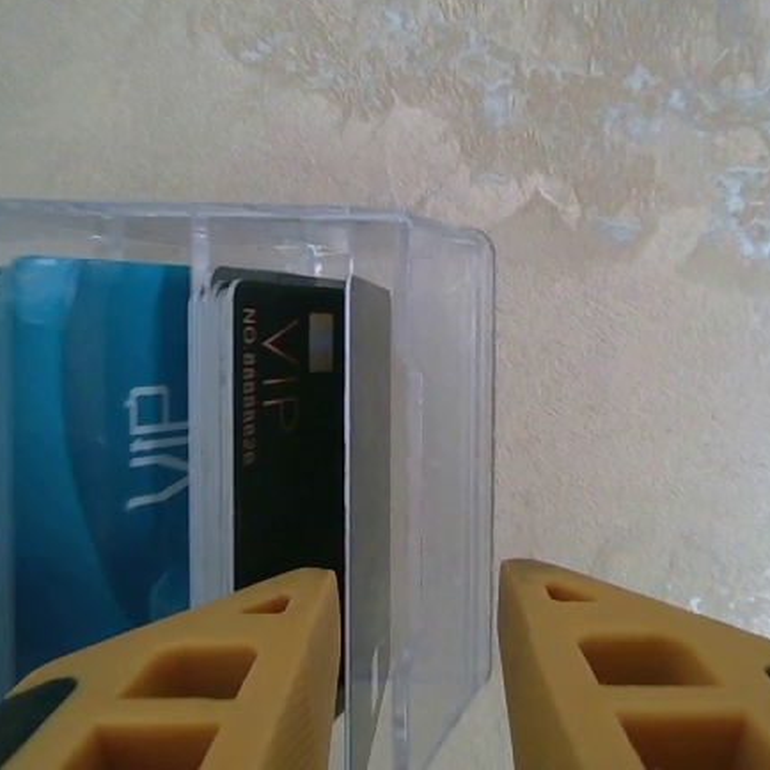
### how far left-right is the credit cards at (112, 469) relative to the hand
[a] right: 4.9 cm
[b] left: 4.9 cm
b

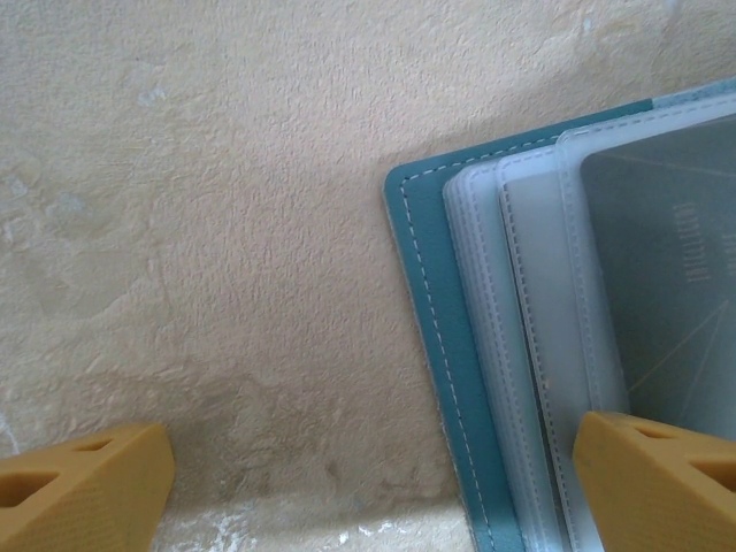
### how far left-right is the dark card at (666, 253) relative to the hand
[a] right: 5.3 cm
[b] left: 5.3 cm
a

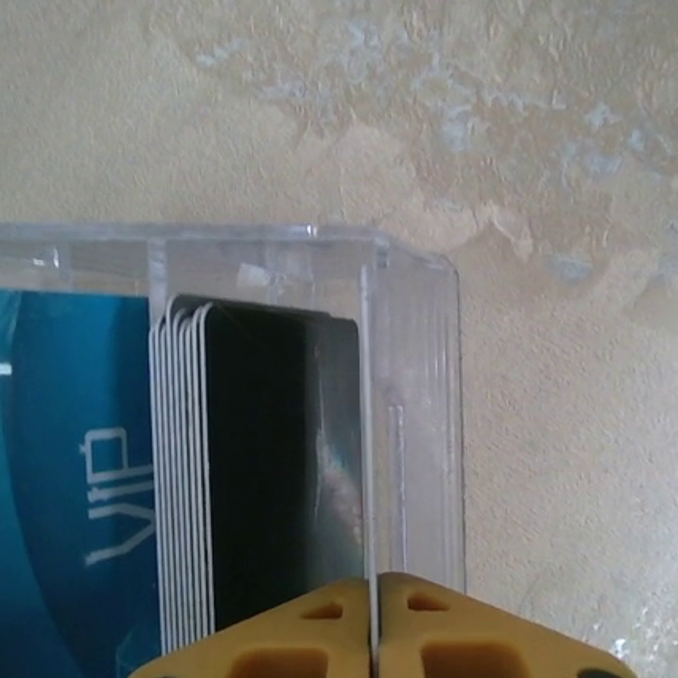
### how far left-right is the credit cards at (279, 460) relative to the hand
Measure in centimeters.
left: 1.5 cm

